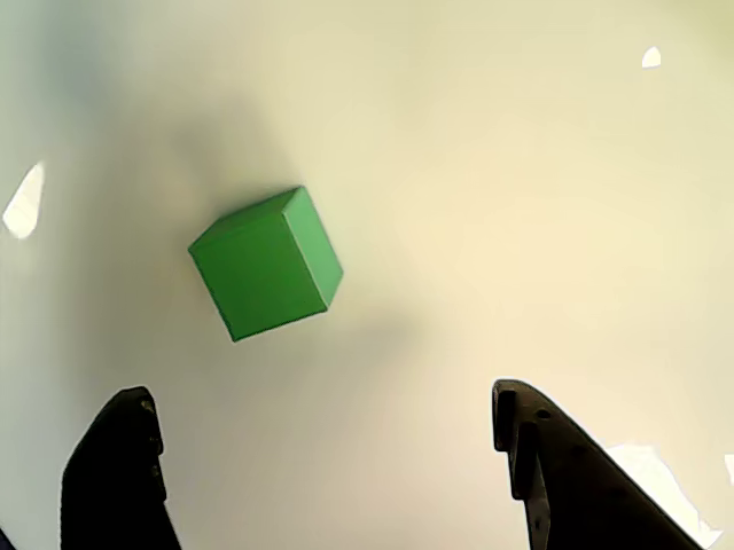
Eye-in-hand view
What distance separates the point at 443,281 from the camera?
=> About 0.136 m.
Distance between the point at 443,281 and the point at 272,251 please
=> About 0.042 m.
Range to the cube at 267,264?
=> About 0.110 m.
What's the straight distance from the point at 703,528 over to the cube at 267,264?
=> About 0.151 m.
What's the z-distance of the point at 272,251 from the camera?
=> About 0.109 m.
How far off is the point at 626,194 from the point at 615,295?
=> About 0.023 m.
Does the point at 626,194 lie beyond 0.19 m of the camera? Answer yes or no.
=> No.
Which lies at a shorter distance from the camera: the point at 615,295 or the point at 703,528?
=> The point at 615,295.
